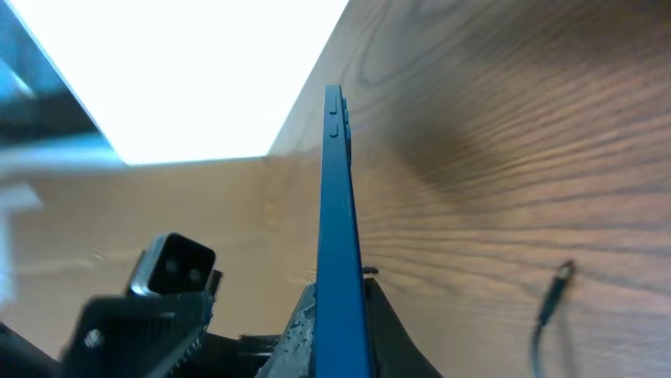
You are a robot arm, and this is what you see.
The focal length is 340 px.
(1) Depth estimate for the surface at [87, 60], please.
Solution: 460 millimetres
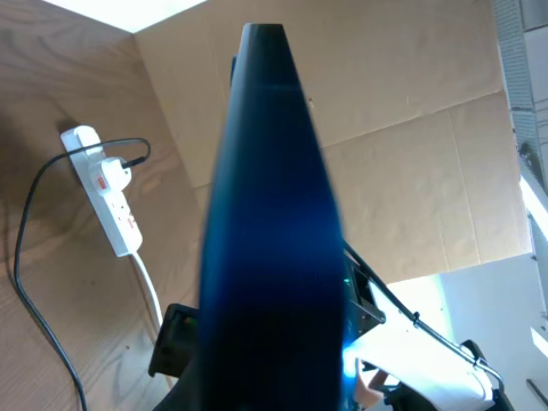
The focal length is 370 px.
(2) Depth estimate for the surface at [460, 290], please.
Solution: 3840 millimetres
